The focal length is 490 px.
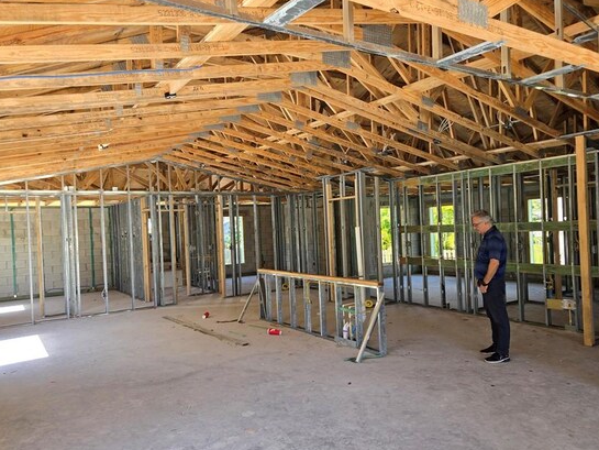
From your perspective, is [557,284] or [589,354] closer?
[589,354]

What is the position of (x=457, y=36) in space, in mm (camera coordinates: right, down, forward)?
(1394, -1654, 4222)

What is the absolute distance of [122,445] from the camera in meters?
3.79

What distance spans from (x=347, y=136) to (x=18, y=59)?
6.15 meters

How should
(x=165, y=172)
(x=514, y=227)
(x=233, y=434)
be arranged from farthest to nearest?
1. (x=165, y=172)
2. (x=514, y=227)
3. (x=233, y=434)

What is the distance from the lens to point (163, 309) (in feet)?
33.2

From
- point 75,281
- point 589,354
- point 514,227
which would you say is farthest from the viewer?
point 75,281

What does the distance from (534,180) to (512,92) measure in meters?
5.76

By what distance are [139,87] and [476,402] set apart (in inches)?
165

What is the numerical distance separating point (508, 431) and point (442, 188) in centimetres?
943

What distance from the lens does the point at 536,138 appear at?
266 inches

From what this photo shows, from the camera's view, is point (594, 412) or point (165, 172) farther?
point (165, 172)

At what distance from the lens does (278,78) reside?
5367 mm

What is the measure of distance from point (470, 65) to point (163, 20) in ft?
9.49

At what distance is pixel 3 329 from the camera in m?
8.77

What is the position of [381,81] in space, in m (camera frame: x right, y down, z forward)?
(0.85, -1.48, 4.99)

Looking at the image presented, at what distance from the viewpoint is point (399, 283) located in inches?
404

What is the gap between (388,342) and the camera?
6.45 meters

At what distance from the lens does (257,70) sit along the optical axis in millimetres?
4590

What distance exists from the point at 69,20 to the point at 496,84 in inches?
203

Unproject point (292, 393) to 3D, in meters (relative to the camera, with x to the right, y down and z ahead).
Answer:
(-0.06, 1.61, 4.70)

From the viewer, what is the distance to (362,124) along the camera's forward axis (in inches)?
324

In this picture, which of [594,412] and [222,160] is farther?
[222,160]
